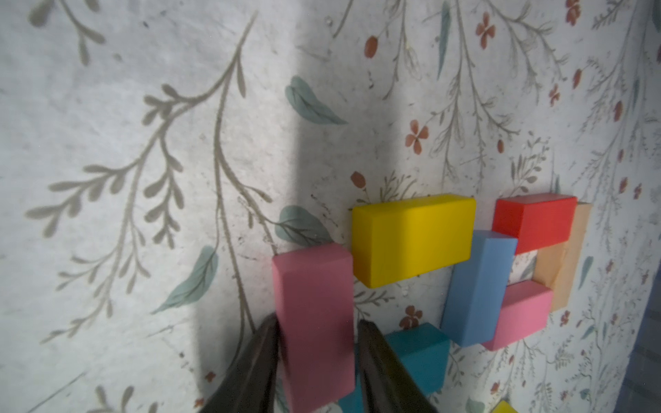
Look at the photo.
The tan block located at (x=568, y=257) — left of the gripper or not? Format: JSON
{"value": false}

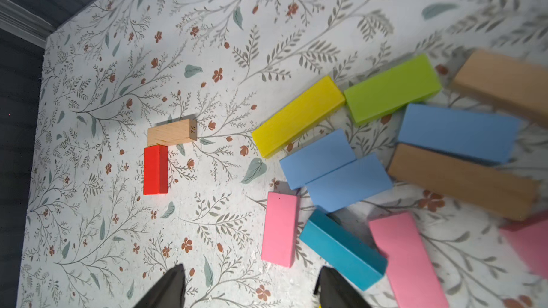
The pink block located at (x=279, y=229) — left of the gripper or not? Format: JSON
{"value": false}

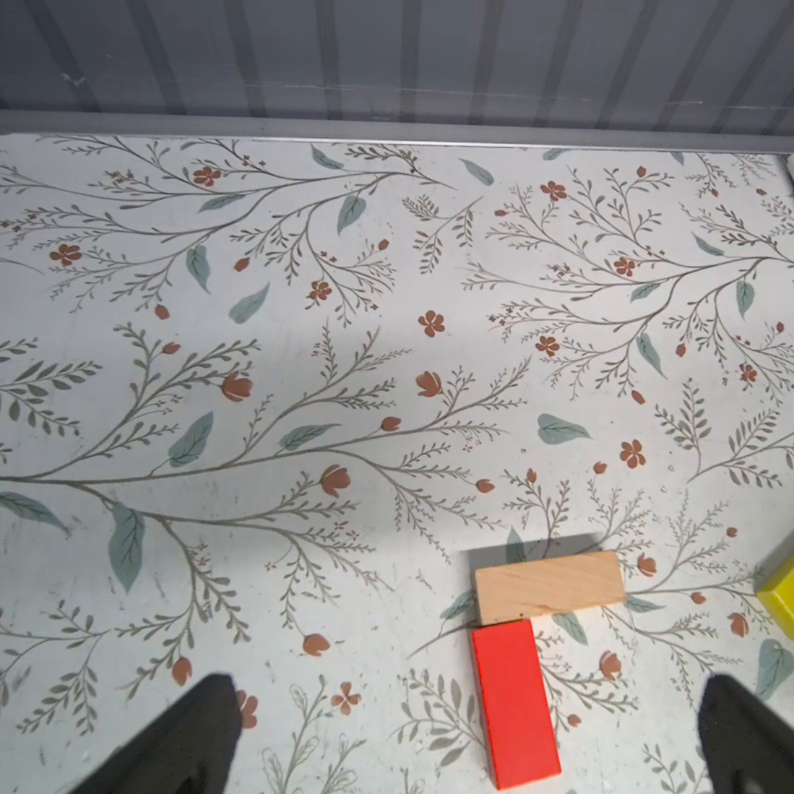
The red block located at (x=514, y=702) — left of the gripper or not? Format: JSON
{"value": false}

